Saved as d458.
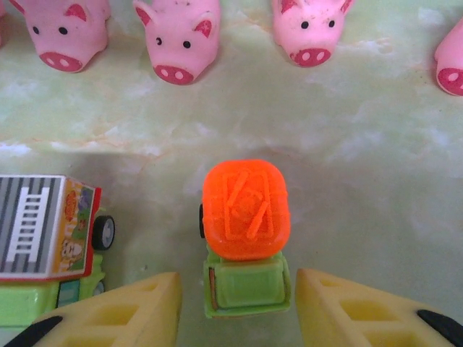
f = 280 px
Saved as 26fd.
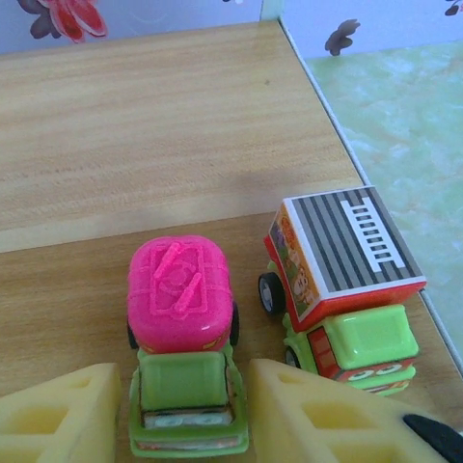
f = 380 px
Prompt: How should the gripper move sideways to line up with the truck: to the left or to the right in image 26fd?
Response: right

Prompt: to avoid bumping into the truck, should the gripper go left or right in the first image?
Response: right

